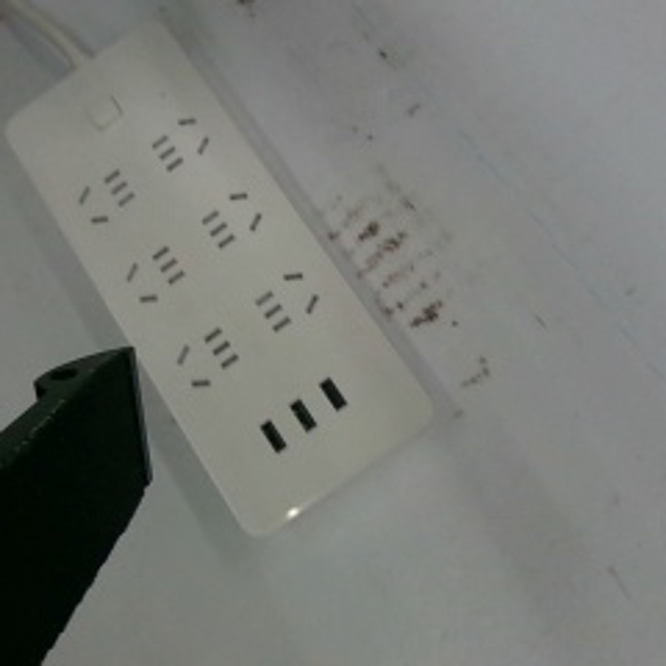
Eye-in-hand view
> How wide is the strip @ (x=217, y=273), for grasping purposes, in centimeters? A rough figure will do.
Close to 8 centimeters.
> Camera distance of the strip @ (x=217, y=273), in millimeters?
I'd say 243 millimeters.
